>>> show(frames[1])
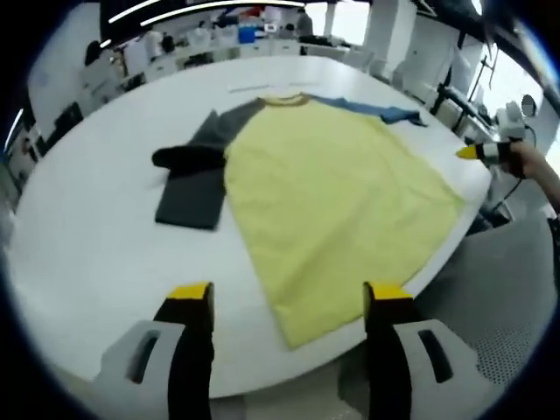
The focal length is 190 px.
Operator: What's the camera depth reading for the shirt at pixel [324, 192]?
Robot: 22.3 cm.
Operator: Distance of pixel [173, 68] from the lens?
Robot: 135.9 cm.
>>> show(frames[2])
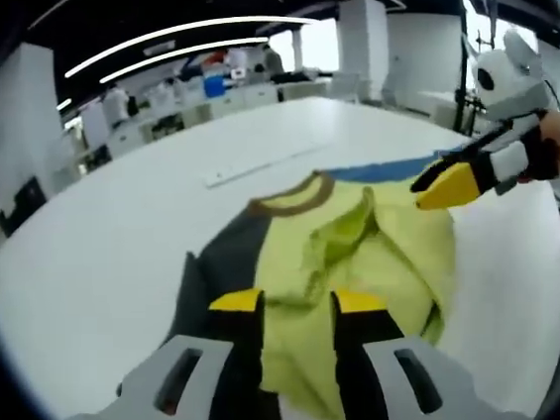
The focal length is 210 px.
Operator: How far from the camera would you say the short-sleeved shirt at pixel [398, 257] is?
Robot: 15.0 cm.
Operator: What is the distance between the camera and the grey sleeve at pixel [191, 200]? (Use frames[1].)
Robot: 20.5 cm.
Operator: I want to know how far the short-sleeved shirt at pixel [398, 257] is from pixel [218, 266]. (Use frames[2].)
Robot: 17.1 cm.
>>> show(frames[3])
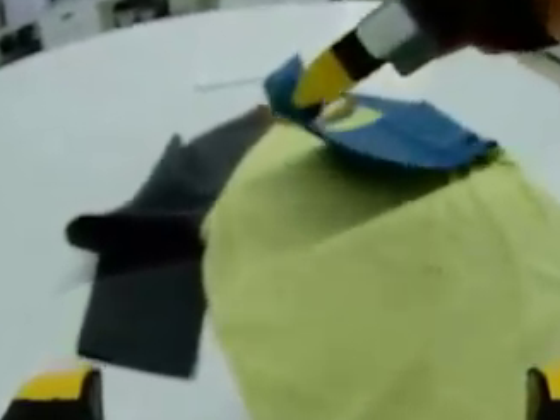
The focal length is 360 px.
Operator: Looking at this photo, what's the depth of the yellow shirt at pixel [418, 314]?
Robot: 22.4 cm.
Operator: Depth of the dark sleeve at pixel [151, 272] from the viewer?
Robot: 25.8 cm.
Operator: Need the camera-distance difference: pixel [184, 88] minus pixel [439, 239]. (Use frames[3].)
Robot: 23.7 cm.
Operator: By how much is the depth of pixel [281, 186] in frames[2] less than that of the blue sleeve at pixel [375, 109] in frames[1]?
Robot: 8.0 cm.
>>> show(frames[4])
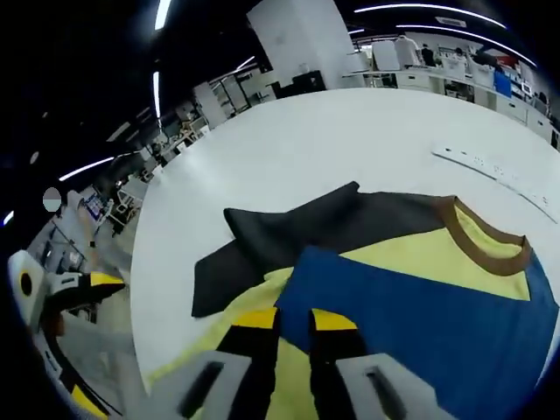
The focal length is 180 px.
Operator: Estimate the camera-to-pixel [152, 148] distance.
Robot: 383.6 cm.
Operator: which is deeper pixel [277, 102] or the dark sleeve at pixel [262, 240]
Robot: Pixel [277, 102].
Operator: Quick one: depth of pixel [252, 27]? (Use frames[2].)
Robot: 416.5 cm.
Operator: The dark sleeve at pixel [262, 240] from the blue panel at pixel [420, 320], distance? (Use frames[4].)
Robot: 16.5 cm.
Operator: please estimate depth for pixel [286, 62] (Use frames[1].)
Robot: 71.1 cm.
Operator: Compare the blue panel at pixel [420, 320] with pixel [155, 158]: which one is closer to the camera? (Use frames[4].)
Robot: The blue panel at pixel [420, 320].
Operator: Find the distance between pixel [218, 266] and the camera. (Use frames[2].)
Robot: 20.8 cm.
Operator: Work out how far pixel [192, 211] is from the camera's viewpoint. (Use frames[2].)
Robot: 30.2 cm.
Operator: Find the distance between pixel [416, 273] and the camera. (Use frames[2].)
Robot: 13.0 cm.
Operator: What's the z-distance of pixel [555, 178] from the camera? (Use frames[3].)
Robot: 34.2 cm.
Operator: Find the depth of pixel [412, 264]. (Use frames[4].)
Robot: 13.5 cm.
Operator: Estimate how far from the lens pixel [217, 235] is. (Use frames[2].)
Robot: 24.7 cm.
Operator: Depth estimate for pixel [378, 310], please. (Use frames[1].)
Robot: 7.3 cm.
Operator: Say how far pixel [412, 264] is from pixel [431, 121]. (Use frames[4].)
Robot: 40.4 cm.
